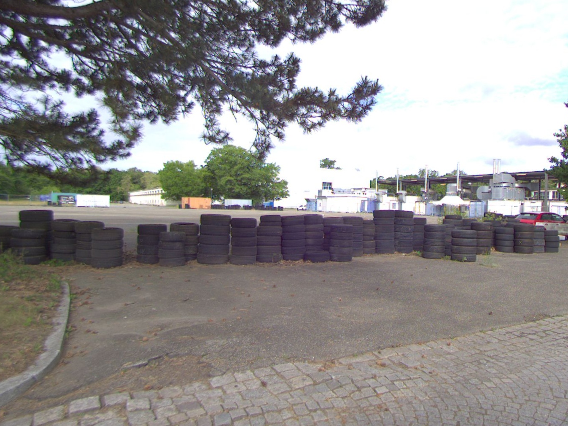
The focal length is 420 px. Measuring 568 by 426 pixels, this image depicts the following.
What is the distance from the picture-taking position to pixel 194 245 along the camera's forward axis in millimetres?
10503

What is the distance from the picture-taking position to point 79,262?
9769 mm

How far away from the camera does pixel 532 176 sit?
6057cm

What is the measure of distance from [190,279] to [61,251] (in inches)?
155

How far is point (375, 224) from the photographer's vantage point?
493 inches

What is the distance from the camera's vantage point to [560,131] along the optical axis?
17074 mm

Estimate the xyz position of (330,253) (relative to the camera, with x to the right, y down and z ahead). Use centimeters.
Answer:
(125, 103, 1086)

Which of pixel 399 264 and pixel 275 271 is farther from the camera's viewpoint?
pixel 399 264

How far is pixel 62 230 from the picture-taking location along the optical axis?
10049mm

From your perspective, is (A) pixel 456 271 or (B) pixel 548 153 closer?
(A) pixel 456 271

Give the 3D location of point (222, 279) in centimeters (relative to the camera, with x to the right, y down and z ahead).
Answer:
(-111, 118, 783)

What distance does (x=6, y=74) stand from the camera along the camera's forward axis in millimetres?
6937

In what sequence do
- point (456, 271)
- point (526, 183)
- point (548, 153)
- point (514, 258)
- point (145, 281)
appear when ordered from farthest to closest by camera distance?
point (526, 183)
point (548, 153)
point (514, 258)
point (456, 271)
point (145, 281)

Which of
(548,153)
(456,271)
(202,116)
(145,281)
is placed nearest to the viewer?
(202,116)

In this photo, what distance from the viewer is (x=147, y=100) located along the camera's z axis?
1169 cm

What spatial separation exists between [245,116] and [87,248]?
17.7ft

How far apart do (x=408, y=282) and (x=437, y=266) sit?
2.16m

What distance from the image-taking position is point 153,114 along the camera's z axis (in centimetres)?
1186

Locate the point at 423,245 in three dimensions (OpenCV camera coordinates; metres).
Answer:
(4.00, 0.90, 11.57)

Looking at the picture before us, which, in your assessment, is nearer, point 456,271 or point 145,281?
point 145,281

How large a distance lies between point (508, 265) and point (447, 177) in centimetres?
7183

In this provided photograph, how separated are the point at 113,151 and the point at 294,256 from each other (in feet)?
17.7

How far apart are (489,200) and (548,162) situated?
44.5 metres
